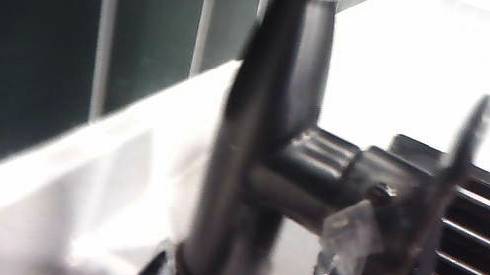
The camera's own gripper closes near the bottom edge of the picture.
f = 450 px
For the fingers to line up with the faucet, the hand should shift six millimetres to the right.
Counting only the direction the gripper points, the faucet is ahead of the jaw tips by sixty-six millimetres.
